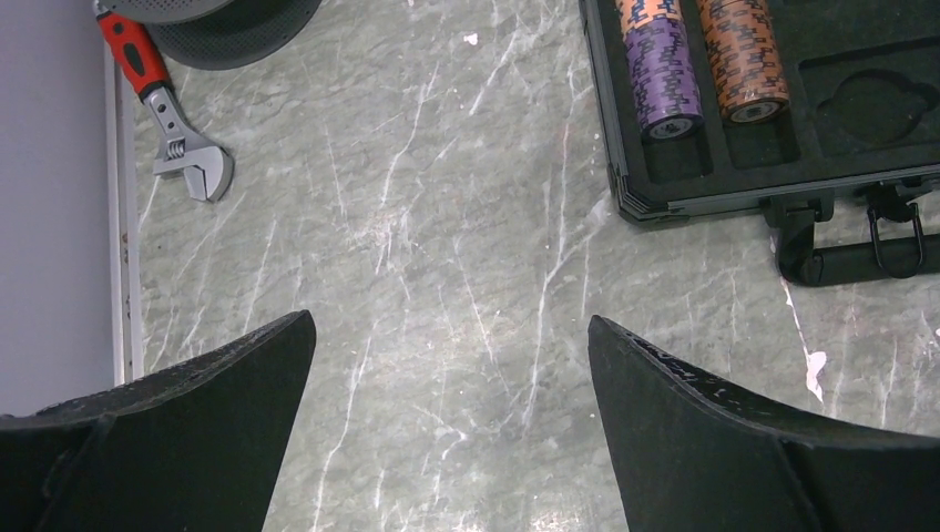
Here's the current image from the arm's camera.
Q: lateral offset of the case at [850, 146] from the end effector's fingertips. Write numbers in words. twenty-five centimetres right
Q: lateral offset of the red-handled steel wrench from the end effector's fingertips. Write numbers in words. twenty-four centimetres left
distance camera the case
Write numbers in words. thirty centimetres
